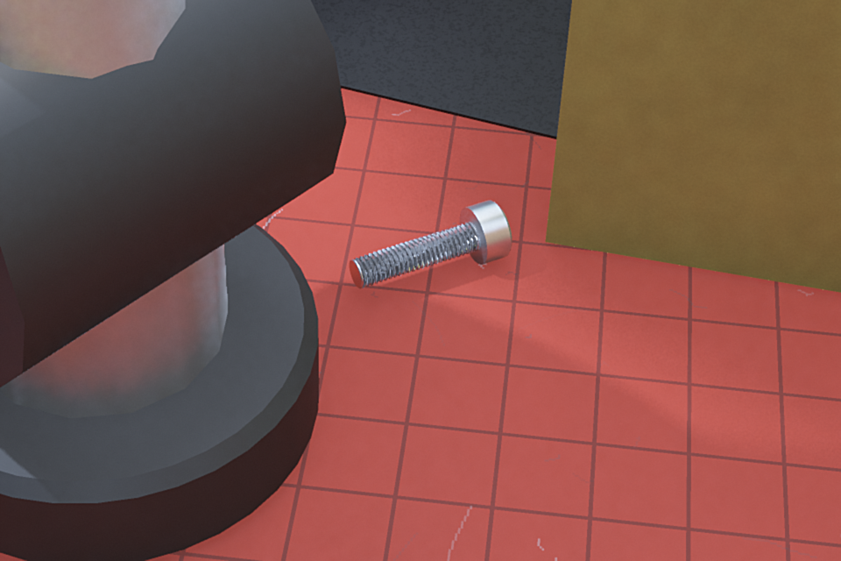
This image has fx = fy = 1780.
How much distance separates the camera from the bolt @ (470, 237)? 22.2 inches
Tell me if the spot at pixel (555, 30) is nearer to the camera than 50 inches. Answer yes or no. yes
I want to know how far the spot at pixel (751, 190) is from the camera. 21.5 inches
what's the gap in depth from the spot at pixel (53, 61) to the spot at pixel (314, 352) 3.9 inches
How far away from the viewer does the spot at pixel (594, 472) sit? 20.2 inches
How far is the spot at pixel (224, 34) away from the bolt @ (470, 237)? 6.2 inches
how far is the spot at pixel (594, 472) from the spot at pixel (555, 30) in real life 8.3 inches
